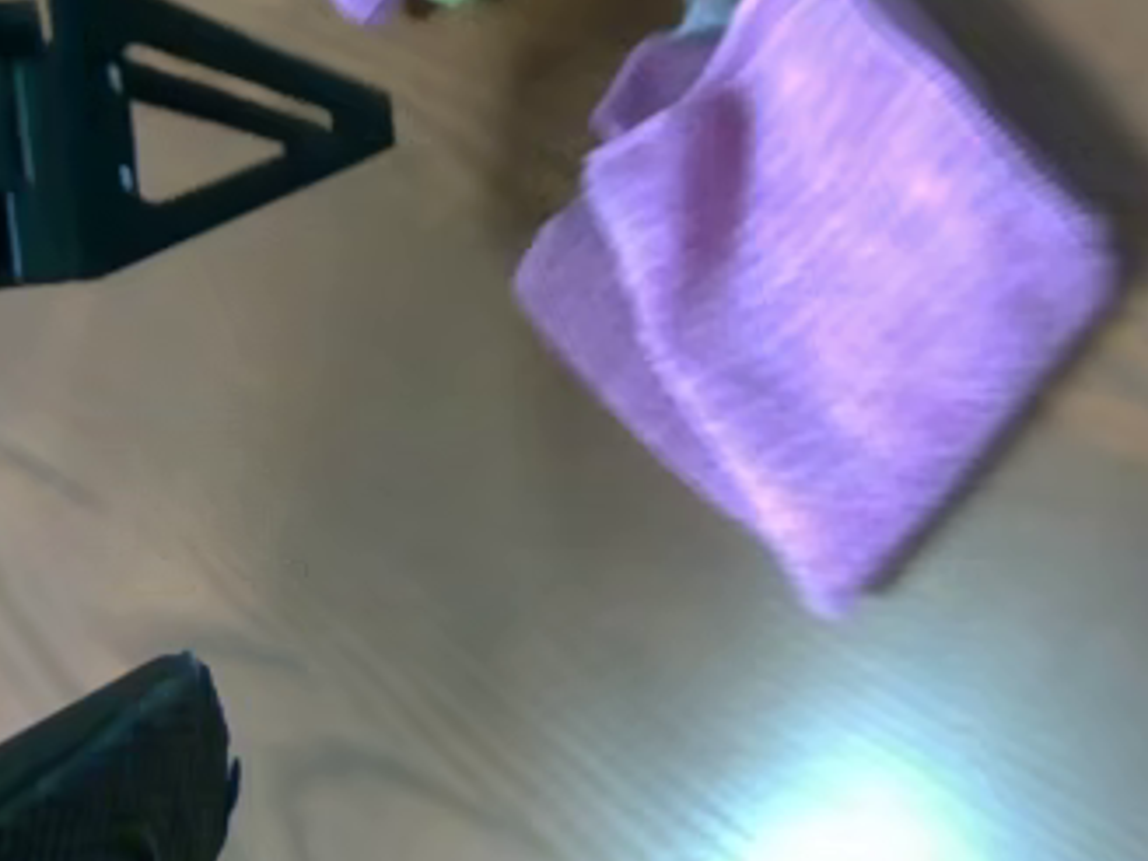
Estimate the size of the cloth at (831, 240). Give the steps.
Physical size ≈ 13.9 cm
Edges: (640, 432), (979, 93)
Apparent size = √((979 - 640)² + (432 - 93)²) = 479 px
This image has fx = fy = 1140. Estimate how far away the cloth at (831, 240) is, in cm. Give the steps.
Distance from the camera = focal length × physical size / apparent size = 1140 × 13.9 / 479 = 33.1 cm
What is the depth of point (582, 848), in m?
0.340
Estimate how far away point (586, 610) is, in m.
0.358
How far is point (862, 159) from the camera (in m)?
0.306
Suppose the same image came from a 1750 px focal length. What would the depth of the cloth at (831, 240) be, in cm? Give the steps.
Distance from the camera = focal length × physical size / apparent size = 1750 × 13.9 / 479 = 50.8 cm
